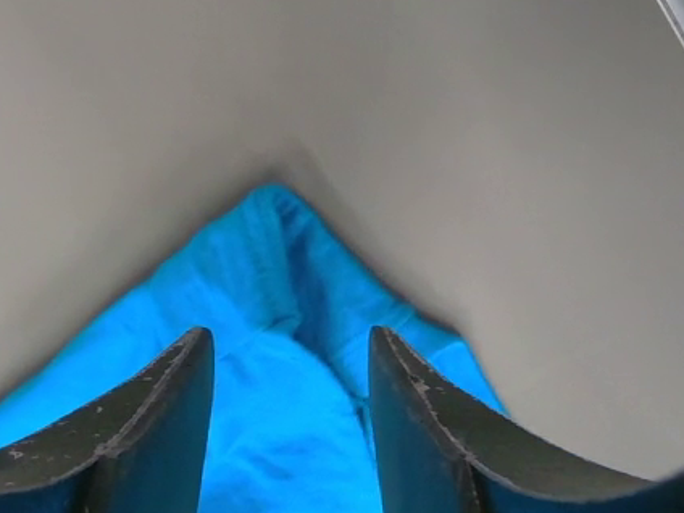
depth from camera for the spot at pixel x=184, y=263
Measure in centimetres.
20.7

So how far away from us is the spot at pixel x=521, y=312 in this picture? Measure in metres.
0.215

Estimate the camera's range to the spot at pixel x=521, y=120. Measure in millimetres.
192

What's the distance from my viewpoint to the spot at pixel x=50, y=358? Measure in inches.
9.7

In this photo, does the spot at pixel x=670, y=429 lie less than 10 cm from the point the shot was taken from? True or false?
False

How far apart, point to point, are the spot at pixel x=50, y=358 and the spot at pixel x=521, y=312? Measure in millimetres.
180

